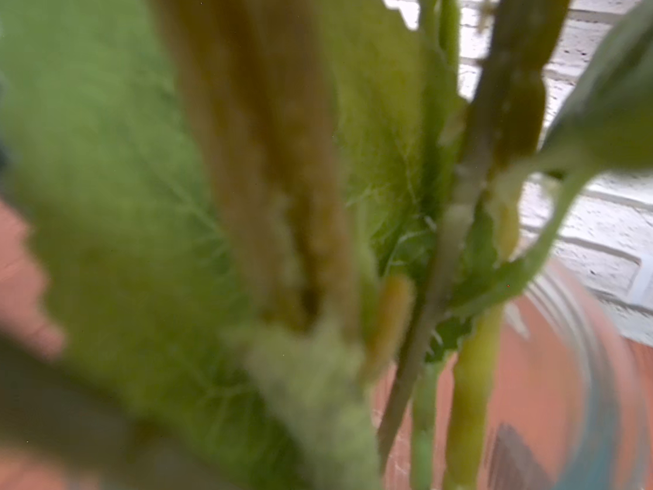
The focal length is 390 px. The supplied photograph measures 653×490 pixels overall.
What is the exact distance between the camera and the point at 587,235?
1.209ft

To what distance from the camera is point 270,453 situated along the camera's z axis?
0.055 metres

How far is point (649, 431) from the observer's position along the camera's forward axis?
275 mm

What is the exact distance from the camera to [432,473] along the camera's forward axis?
0.274ft

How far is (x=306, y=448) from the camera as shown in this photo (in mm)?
54
